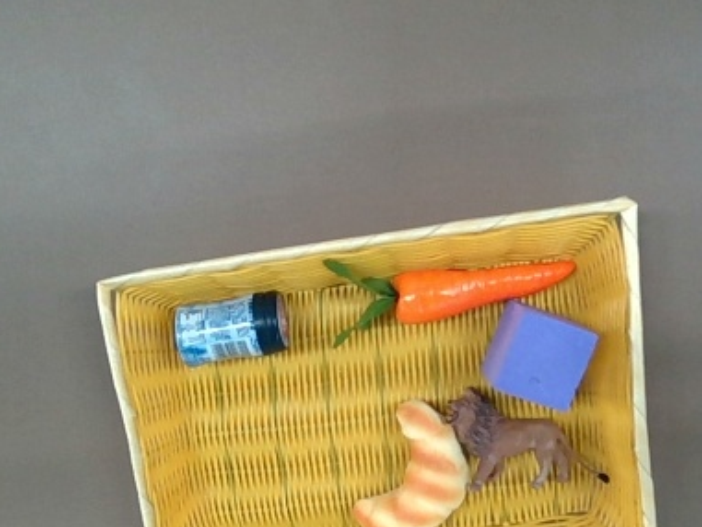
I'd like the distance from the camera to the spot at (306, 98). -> 56.8 cm
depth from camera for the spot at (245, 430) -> 58.8 cm
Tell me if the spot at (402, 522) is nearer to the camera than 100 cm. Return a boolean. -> True
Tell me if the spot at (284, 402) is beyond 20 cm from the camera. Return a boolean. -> True
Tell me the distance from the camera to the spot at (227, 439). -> 59.0 cm
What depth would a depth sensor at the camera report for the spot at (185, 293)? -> 55.1 cm
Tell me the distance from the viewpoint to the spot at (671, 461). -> 56.2 cm
